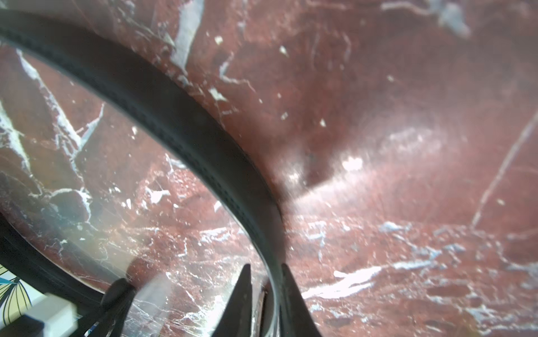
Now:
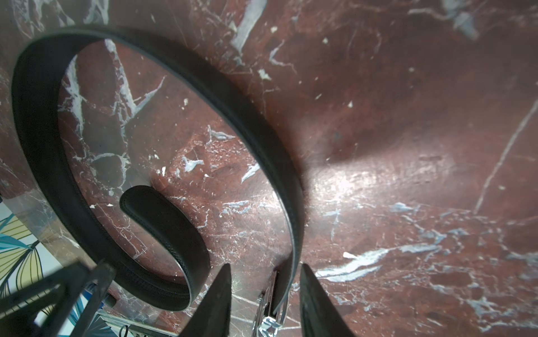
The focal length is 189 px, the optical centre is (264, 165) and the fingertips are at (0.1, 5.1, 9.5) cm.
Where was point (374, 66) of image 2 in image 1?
[346, 77]
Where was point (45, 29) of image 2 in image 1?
out of view
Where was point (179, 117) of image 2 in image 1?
[132, 147]
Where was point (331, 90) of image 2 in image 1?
[297, 108]
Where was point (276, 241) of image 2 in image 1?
[262, 264]
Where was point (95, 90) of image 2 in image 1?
[31, 123]
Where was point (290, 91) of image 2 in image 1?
[251, 112]
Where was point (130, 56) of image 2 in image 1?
[58, 81]
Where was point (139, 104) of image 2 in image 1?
[83, 135]
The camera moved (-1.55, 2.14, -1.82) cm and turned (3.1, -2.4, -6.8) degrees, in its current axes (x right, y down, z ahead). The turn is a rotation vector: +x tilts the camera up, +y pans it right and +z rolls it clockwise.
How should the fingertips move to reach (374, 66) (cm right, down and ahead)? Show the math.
Same point in image 1: (346, 77)
Lens distortion: small, but non-square pixels can throw off triangulation
Estimated depth ≈ 9.4 cm
Right of the camera ≈ 5.5 cm
Down from the camera ≈ -4.6 cm
From the fingertips = (right, down, depth) − fingertips = (5.5, -4.6, 9.4) − (0.1, 5.1, 9.5) = (5.4, -9.7, -0.1) cm
Is that point where the fingertips would close? no
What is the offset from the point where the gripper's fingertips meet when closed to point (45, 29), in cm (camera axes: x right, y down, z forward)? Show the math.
Same point in image 1: out of view, so can't triangulate
Estimated depth ≈ 16.4 cm
Right of the camera ≈ -19.0 cm
Down from the camera ≈ -11.1 cm
From the fingertips = (right, down, depth) − fingertips = (-19.0, -11.1, 16.4) − (0.1, 5.1, 9.5) = (-19.1, -16.2, 6.9) cm
Is that point where the fingertips would close? no
